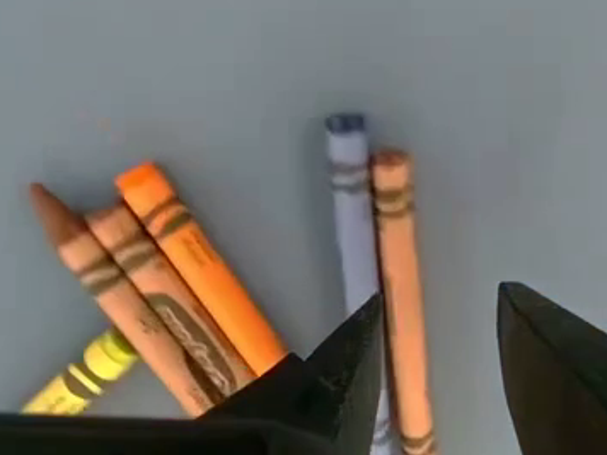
Prompt: I want to know how far the pale blue crayon seen at (348,224) is from the camera.
Response: 115 mm

Prompt: What is the distance between the spot at pixel (17,249) and the pale blue crayon seen at (348,224), measured point to point?
Response: 67 mm

Prompt: Could you work out the distance between the spot at pixel (589,53) and the spot at pixel (311,253)?
Response: 76 mm

Prompt: What's the depth of the spot at pixel (520,297) in this frame?
Response: 93 mm

